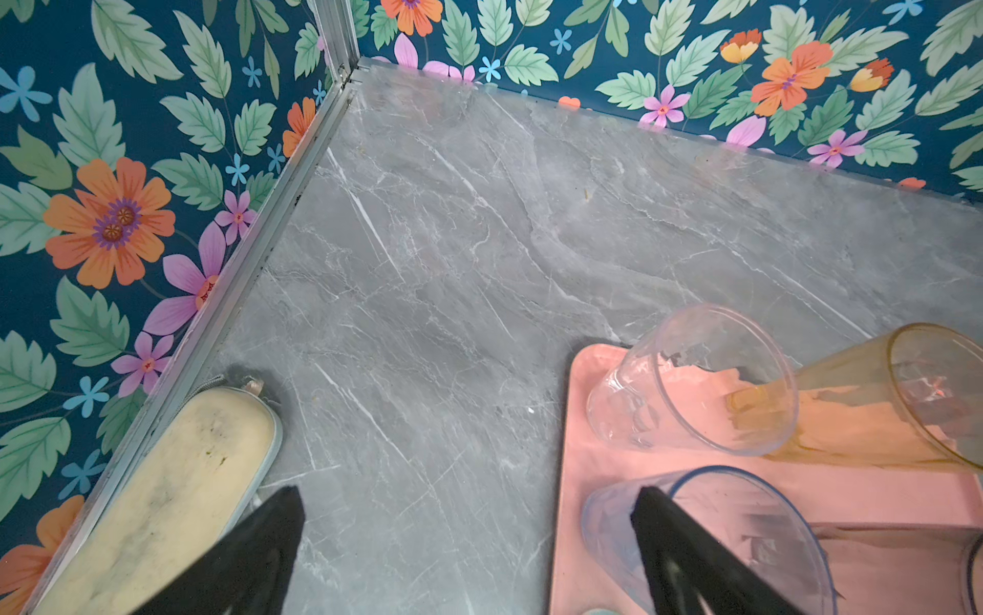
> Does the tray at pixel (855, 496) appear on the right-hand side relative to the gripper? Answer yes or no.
Yes
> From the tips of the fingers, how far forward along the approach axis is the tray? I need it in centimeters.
14.3 cm
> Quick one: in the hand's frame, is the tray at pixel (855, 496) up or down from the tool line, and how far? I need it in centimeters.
Down: 19.3 cm
